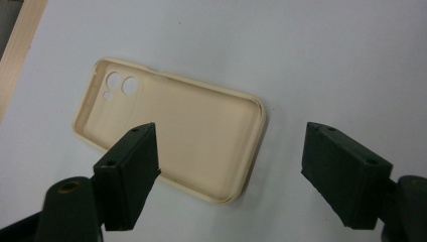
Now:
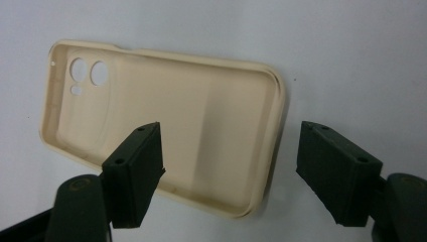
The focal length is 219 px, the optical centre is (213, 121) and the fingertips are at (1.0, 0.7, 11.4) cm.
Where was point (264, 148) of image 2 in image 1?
[246, 154]
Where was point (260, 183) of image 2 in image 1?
[240, 180]
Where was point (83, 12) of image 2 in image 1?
[126, 39]
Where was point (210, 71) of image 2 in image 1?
[214, 95]
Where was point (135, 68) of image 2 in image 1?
[159, 85]
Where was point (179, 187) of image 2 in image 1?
[178, 178]
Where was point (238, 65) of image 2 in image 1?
[234, 93]
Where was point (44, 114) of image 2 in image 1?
[79, 110]
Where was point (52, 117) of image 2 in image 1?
[84, 114]
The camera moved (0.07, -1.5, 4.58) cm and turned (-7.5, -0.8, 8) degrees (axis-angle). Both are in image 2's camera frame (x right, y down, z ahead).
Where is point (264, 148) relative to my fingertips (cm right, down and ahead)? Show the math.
In image 1: (246, 154)
Lens distortion: small
Corrected for the turn = (246, 154) rotated by (7.5, 0.8, -8) degrees = (251, 120)
Shift in y = 120 - 148 = -28 px
Pixels from centre = 120 - 121 = -1 px
Depth = (focal length × move down - pixels from centre × move ahead) / shift = (219 × (-1.5) - (-1) × 4.58) / (-28) = (-328.5 - (-4.58)) / (-28) = -323.92 / (-28) = 11.6 cm
Right of the camera = (x - centre x) × depth / focal length = (264 - 213) × 11.6 / 219 = 2.7 cm
Down from the camera = (y - centre y) × depth / focal length = (148 - 121) × 11.6 / 219 = 1.4 cm
From the fingertips = (right, down, depth) - fingertips = (2.7, 1.4, 11.6) - (1.0, 0.7, 11.4) = (1.7, 0.7, 0.2) cm
Between the fingers? yes
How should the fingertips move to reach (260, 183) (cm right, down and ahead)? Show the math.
In image 1: (240, 180)
Lens distortion: small
Corrected for the turn = (240, 180) rotated by (7.5, 0.8, -8) degrees = (248, 146)
Shift in y = 146 - 183 = -37 px
Pixels from centre = 146 - 121 = 25 px
Depth = (focal length × move down - pixels from centre × move ahead) / shift = (219 × (-1.5) - 25 × 4.58) / (-37) = (-328.5 - 114.5) / (-37) = -443 / (-37) = 12.0 cm
Right of the camera = (x - centre x) × depth / focal length = (260 - 213) × 12.0 / 219 = 2.6 cm
Down from the camera = (y - centre y) × depth / focal length = (183 - 121) × 12.0 / 219 = 3.4 cm
From the fingertips = (right, down, depth) - fingertips = (2.6, 3.4, 12.0) - (1.0, 0.7, 11.4) = (1.6, 2.7, 0.6) cm
Between the fingers? no
